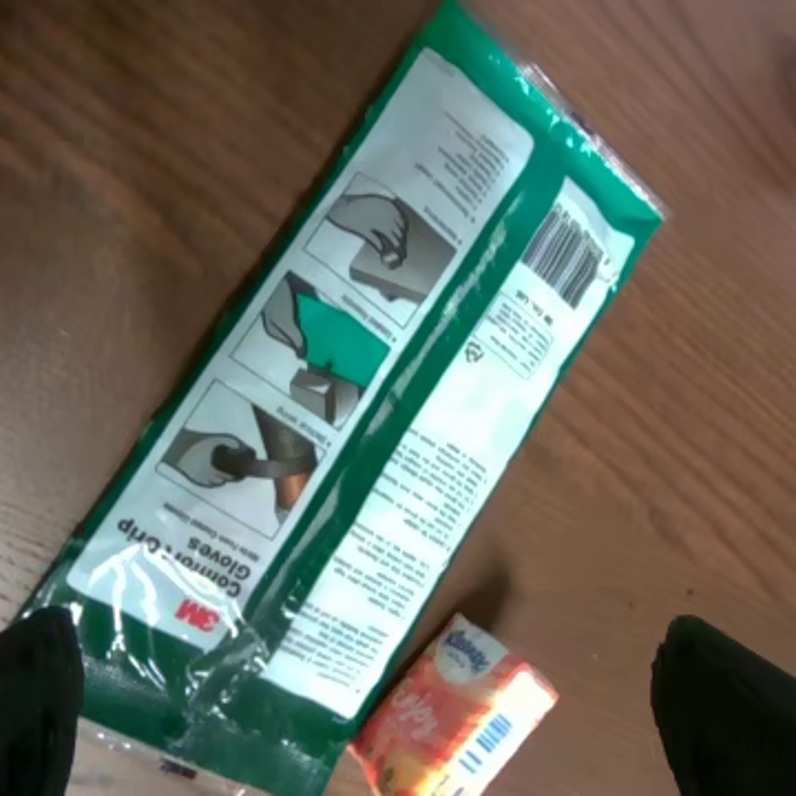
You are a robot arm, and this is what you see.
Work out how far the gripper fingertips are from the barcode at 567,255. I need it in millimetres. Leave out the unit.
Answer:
248
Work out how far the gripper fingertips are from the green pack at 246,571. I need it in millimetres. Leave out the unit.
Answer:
179
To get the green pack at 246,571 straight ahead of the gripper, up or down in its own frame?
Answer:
down
